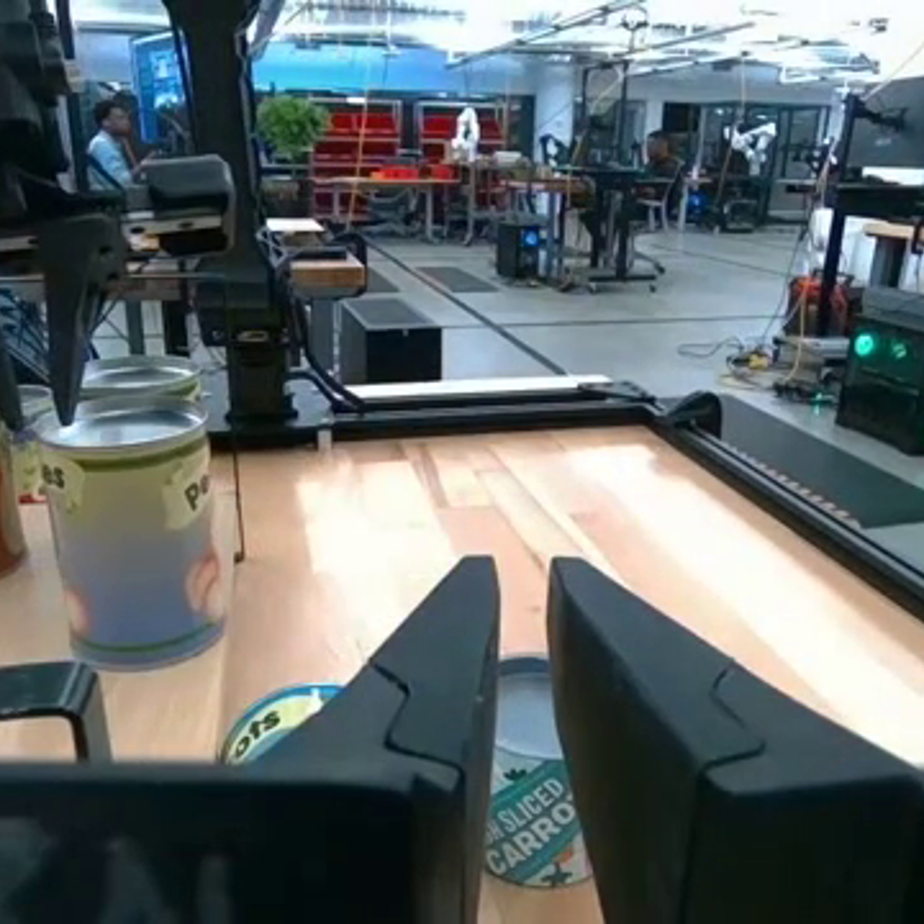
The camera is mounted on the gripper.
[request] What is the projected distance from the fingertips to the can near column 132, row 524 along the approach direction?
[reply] around 0.201m
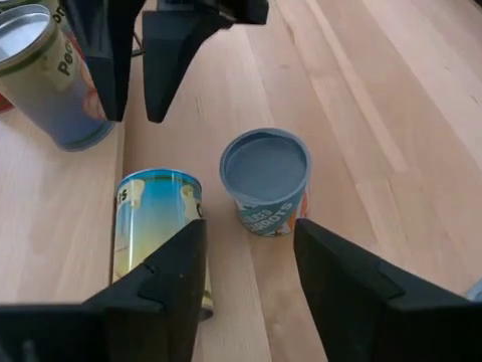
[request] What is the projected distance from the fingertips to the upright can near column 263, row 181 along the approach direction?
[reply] around 0.120m
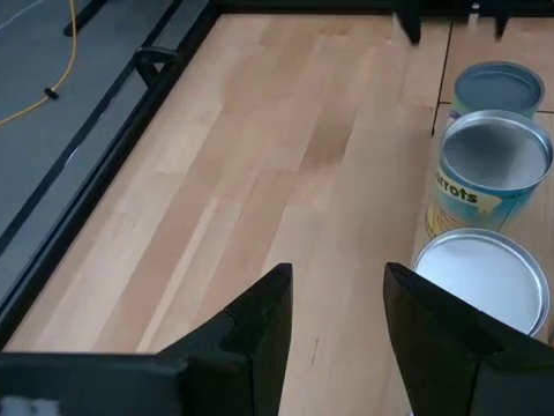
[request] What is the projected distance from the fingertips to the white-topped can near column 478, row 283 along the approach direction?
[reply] around 0.080m
